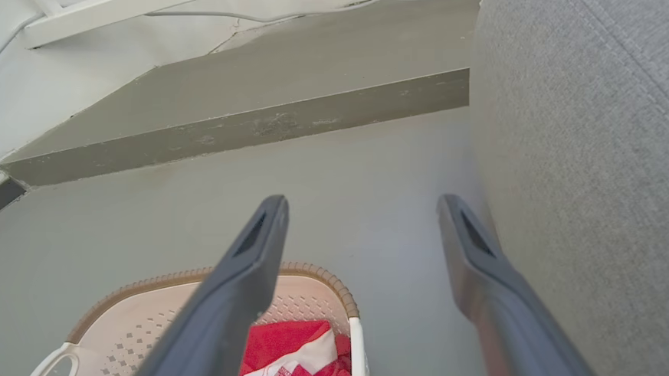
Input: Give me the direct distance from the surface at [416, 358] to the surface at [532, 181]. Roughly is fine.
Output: 24 cm
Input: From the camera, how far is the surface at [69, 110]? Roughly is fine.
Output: 79 cm
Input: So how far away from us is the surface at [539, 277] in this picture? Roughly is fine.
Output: 22 cm
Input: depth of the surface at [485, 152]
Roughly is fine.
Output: 33 cm
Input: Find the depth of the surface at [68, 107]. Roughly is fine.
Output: 79 cm
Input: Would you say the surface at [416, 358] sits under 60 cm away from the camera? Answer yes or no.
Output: yes
